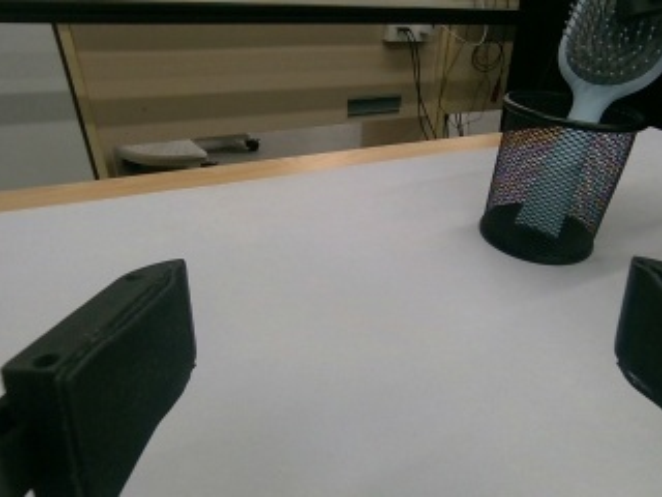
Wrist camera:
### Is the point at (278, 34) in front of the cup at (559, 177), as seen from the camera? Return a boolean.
False

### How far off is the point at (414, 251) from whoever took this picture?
31.2 centimetres.

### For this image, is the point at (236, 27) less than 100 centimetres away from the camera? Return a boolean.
False

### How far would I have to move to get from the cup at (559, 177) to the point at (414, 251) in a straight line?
10.4 centimetres.

